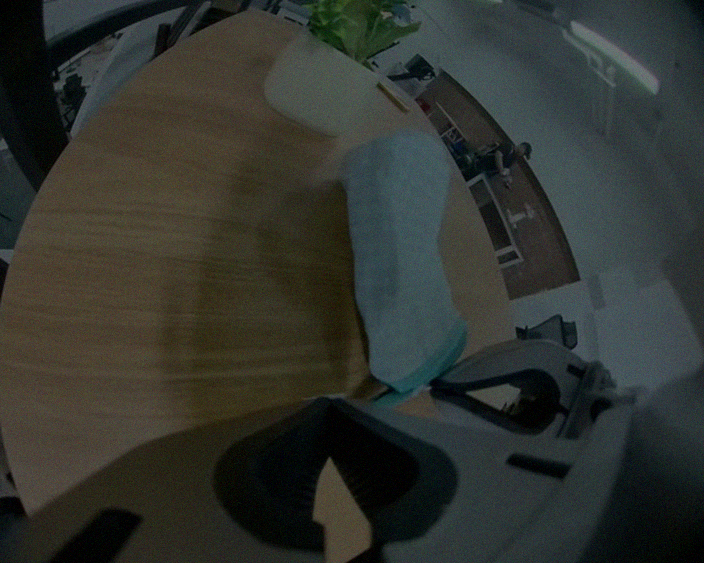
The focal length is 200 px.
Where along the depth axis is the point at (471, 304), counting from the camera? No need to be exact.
0.28 meters
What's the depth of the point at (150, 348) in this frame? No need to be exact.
0.06 meters
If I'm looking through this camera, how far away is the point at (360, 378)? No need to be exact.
0.12 meters
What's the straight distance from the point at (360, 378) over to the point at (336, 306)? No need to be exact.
0.05 meters
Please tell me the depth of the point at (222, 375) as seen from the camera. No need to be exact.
0.07 meters
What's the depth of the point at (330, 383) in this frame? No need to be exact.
0.11 meters
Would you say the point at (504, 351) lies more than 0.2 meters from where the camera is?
no
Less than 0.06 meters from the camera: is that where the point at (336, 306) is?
no
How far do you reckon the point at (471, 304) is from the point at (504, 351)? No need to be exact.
0.18 meters
